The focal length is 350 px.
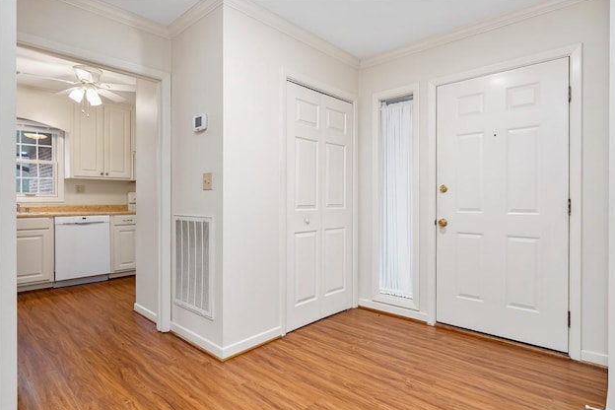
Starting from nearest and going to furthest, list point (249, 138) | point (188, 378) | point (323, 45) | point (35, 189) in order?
point (188, 378) < point (249, 138) < point (323, 45) < point (35, 189)

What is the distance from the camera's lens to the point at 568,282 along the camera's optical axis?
238cm

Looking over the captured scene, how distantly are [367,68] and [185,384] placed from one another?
10.1ft

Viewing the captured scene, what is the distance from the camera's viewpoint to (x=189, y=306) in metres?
2.67

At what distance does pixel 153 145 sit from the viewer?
3107mm

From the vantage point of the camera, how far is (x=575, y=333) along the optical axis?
2337 millimetres

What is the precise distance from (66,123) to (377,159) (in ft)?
13.9

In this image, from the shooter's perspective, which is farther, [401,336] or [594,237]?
[401,336]

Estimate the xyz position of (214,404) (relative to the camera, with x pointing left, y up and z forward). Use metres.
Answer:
(0.49, -1.05, 1.85)

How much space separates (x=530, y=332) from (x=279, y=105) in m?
2.53

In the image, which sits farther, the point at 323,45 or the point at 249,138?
the point at 323,45

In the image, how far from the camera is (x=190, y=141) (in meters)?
2.65

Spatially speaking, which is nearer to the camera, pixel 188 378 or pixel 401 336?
pixel 188 378

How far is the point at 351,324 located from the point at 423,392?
1.12m

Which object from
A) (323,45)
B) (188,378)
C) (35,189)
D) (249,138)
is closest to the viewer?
(188,378)

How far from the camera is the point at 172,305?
2866 mm

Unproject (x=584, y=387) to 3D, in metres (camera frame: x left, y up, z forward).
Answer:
(-1.60, -1.05, 1.99)

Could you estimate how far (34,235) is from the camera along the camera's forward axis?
4.16m

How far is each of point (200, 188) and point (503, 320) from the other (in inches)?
98.1

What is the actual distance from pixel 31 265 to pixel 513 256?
16.5 ft

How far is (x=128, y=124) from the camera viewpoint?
5.27 metres

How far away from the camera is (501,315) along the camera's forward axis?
266 cm

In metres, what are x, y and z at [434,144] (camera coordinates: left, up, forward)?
(-1.09, 0.52, 3.00)
